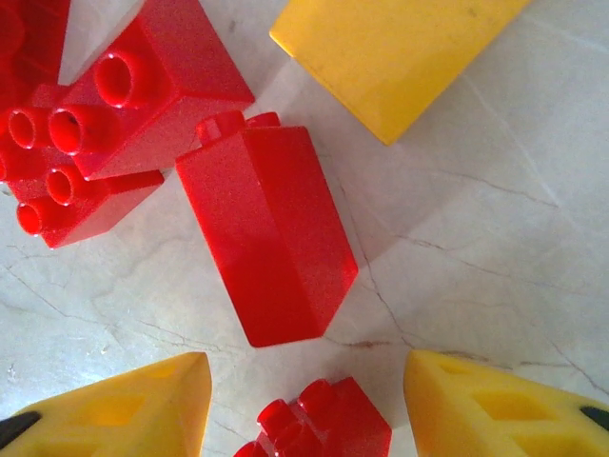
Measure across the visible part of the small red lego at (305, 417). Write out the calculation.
Actual size ≈ 3.4 cm
Edge pixels: (258, 417), (383, 417)
Apparent size = 383 - 258 = 125 px
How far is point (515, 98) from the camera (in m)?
0.07
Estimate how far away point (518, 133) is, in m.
0.07
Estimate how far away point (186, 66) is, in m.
0.07
